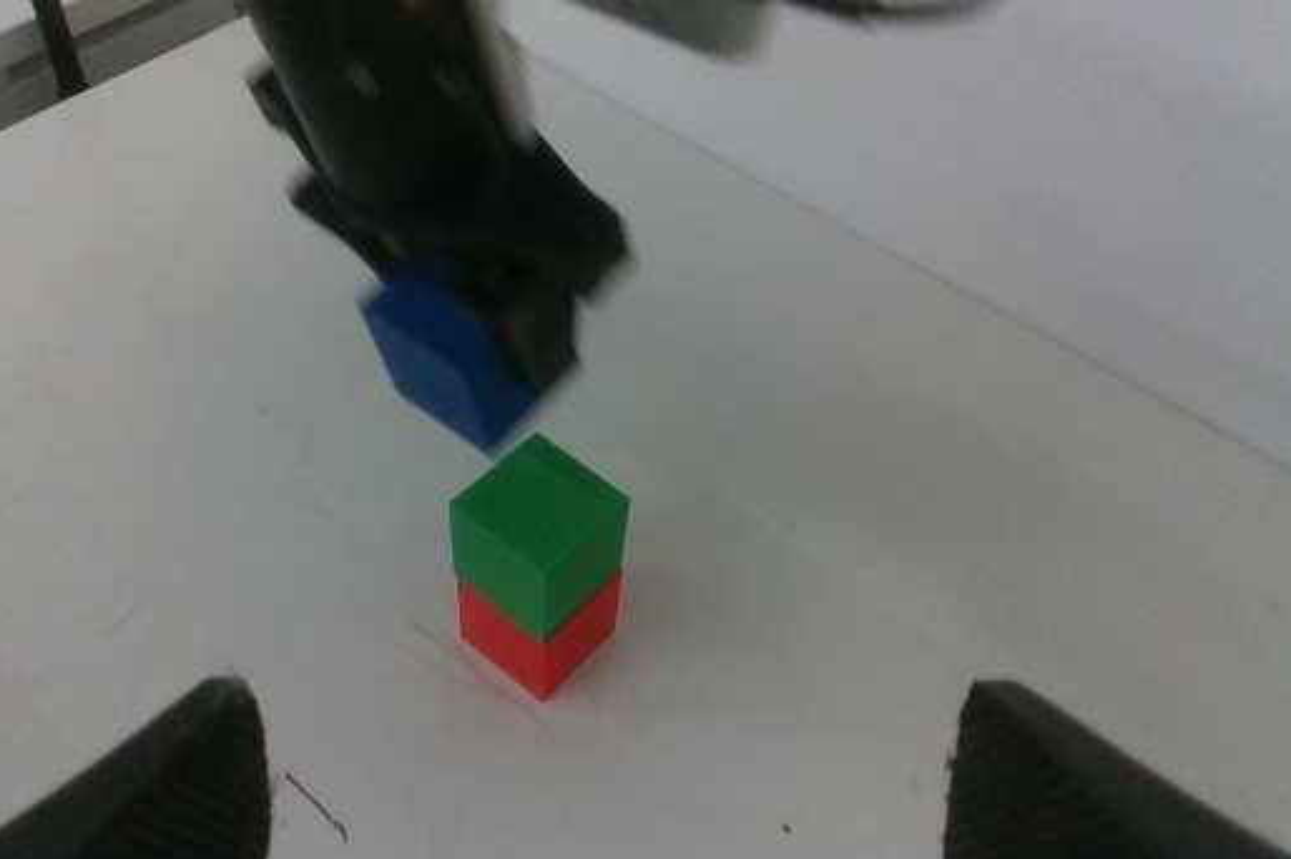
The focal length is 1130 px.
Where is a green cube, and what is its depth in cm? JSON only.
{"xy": [541, 516], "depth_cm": 43.2}
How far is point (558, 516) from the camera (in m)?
0.433
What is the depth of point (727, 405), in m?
0.601
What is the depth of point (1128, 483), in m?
0.588
